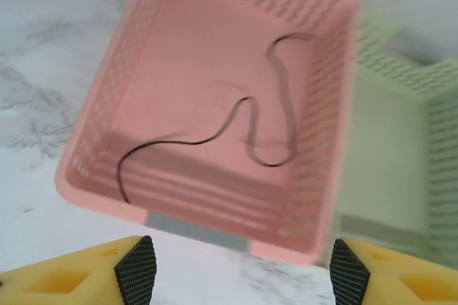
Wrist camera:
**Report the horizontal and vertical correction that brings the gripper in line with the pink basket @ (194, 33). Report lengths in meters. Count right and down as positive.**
[-0.060, -0.030]

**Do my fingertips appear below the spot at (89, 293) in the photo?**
no

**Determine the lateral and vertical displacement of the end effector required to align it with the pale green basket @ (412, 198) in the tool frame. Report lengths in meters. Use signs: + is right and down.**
[0.227, 0.173]

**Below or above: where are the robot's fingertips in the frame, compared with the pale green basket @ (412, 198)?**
below

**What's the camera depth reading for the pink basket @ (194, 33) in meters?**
0.343

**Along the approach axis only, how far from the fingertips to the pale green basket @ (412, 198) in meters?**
0.267

